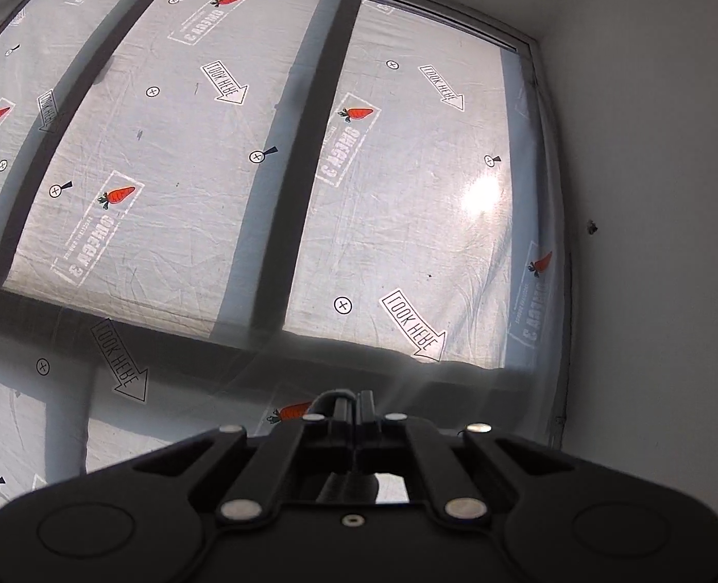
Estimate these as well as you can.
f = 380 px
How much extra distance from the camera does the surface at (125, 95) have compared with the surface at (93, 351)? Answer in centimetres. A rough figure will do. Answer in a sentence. The surface at (125, 95) sits 12 cm further back.
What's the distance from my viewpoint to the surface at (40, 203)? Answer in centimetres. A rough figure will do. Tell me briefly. 53 cm or so.
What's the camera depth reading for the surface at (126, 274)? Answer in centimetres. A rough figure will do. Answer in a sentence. The camera is 56 cm from the surface at (126, 274).
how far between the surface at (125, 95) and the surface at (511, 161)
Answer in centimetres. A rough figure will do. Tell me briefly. Around 86 cm, point to point.
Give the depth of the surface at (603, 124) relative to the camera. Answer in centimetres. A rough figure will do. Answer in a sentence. It's roughly 70 cm from the lens.
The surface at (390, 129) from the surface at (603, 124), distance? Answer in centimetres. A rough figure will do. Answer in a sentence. It comes to 50 cm.
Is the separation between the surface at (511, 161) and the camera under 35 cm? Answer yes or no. No.
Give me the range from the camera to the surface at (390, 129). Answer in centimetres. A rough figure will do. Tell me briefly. 74 cm.
